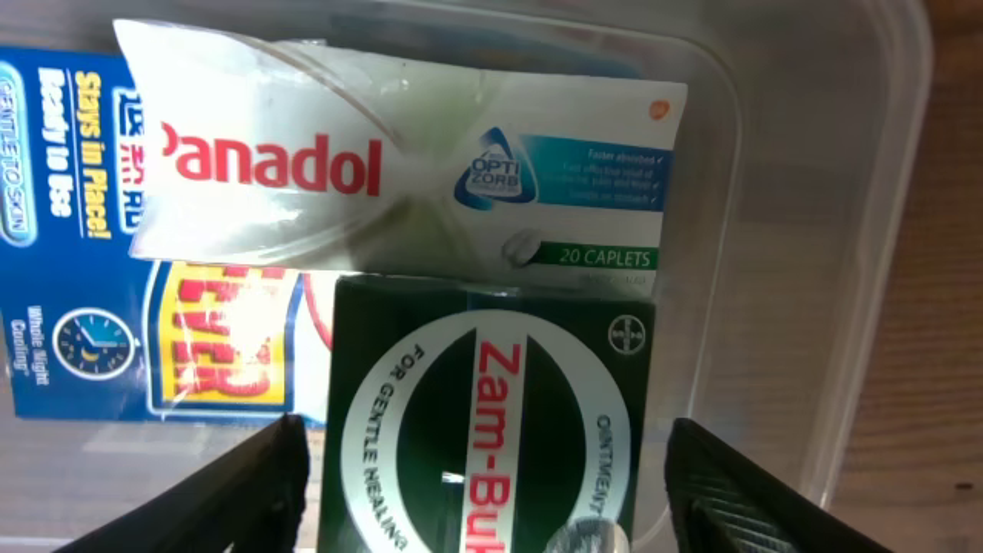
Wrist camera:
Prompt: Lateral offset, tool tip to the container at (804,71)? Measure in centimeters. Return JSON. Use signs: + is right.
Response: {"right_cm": 10.8}

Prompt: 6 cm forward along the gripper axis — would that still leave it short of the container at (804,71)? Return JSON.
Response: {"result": true}

